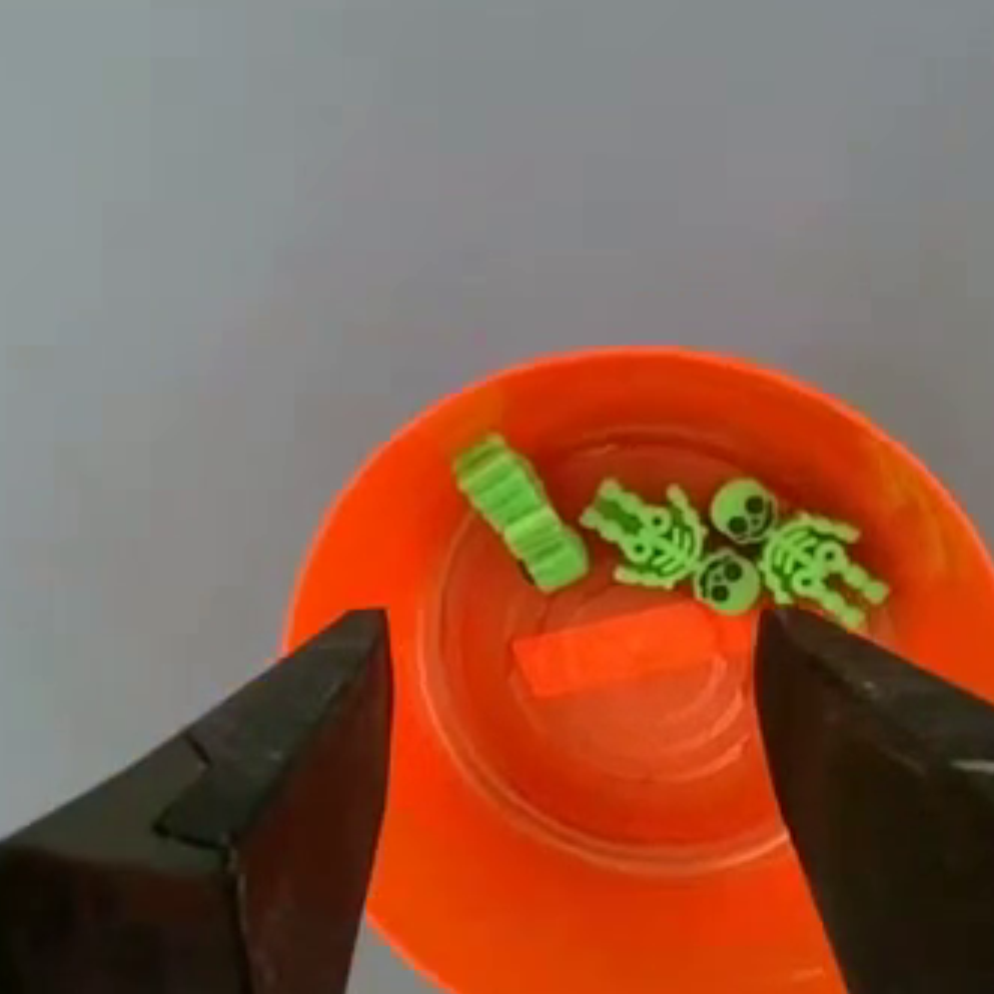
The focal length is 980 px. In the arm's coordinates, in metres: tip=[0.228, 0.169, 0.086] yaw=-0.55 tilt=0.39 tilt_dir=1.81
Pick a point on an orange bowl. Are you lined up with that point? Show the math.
Orange bowl: at (668, 683)
Spot straight below the gripper: (651, 561)
Gap right in the picture ≈ 0.002 m
Gap up in the picture ≈ -0.027 m
Picture right, in the arm's axes = (cos(yaw), sin(yaw)) = (cos(-0.55), sin(-0.55)) = (0.853, -0.523)
Picture up, in the arm's axes = (-sin(yaw), cos(yaw)) = (0.523, 0.853)
Move = gap right × picture right + gap up × picture up = 0.002 × (0.853, -0.523) + (-0.027) × (0.523, 0.853) = (-0.012, -0.024) m
Target = tip + move = (0.228, 0.169) + (-0.012, -0.024) = (0.216, 0.145) m
Length of the move = √((-0.012)² + (-0.024)²) = 0.027 m
Lined up (within 0.02 m)? 0.027 ≥ 0.02, so no
